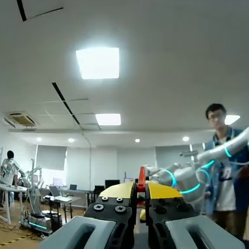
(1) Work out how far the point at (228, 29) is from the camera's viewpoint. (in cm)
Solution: I'd say 110.0 centimeters.
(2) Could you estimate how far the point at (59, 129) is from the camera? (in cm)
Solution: I'd say 404.4 centimeters.
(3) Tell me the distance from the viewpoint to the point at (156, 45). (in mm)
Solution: I'd say 1561 millimeters.
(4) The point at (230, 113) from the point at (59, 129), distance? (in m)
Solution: My estimate is 5.204 meters.
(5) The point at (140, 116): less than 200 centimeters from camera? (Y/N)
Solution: N
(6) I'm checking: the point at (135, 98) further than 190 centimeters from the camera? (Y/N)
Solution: Y
